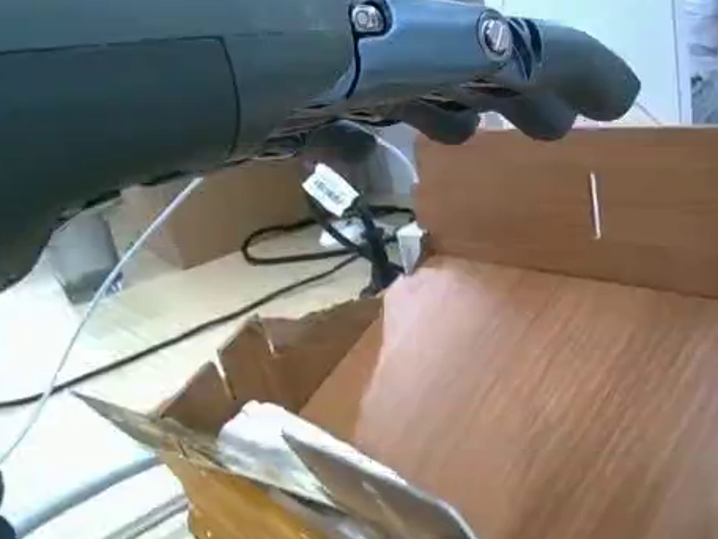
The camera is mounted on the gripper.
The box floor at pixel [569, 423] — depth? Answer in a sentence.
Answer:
It's about 8.6 inches away.
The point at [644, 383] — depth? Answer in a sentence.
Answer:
It's about 8.4 inches away.
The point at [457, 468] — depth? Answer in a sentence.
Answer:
It's about 8.9 inches away.
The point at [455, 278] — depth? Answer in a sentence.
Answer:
It's about 11.7 inches away.
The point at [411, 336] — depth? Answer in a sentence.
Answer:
It's about 11.2 inches away.
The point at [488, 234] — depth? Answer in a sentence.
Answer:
It's about 11.3 inches away.
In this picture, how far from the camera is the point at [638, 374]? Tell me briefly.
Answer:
Looks like 8.5 inches.
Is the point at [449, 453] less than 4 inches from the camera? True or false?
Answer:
False
